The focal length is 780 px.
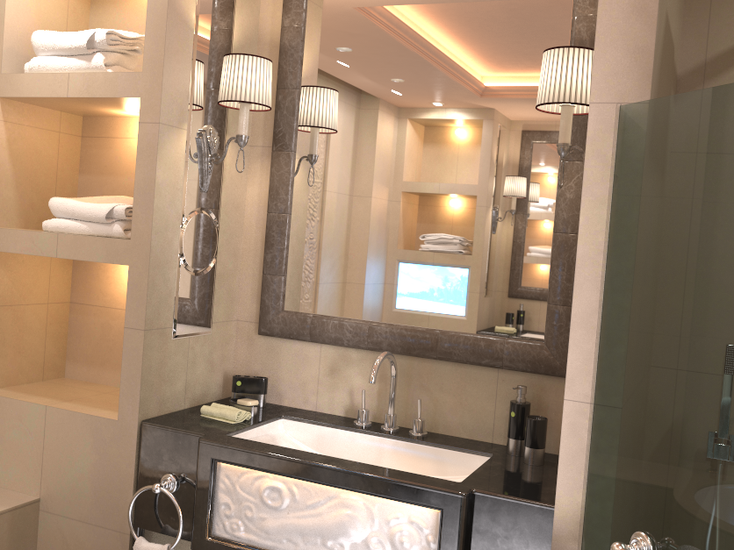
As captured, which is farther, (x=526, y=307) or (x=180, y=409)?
(x=180, y=409)

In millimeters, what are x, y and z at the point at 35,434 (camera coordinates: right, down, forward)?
(-1093, 527, 2626)

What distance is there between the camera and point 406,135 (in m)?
2.58

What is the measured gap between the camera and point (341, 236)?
106 inches

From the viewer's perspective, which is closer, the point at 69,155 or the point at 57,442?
the point at 57,442

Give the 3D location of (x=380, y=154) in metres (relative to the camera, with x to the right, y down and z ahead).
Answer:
(0.05, -0.41, 2.62)

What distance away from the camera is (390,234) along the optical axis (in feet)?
8.54

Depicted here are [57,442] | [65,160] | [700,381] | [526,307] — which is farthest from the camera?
[700,381]

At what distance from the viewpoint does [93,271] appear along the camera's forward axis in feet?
9.87

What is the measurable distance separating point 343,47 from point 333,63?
0.06m

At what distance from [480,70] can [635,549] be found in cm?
156

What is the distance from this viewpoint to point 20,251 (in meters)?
2.65

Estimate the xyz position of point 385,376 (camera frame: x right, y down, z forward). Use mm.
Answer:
(64, 344, 2637)

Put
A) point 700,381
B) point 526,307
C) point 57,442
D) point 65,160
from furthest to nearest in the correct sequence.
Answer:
1. point 700,381
2. point 65,160
3. point 57,442
4. point 526,307

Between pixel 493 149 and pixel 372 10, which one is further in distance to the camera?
pixel 372 10

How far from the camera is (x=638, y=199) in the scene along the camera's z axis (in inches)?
141

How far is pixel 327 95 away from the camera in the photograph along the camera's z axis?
106 inches

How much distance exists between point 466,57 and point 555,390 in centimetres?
110

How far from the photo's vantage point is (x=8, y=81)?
267 centimetres

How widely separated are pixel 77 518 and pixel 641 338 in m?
2.39

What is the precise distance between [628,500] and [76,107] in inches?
104

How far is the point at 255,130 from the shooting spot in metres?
2.84

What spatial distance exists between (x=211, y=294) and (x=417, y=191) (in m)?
0.80
